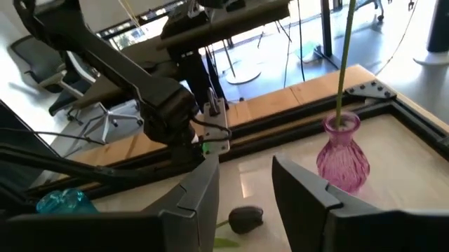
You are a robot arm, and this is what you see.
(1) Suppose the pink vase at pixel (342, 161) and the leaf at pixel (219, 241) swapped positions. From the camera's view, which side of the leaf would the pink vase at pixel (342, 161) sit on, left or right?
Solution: left
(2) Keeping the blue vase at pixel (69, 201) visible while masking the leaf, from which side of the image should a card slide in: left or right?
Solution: right
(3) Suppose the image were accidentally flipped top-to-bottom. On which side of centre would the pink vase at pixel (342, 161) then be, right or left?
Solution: right
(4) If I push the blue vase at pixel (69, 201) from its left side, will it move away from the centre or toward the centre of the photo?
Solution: toward the centre
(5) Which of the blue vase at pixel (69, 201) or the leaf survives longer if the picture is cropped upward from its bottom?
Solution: the blue vase
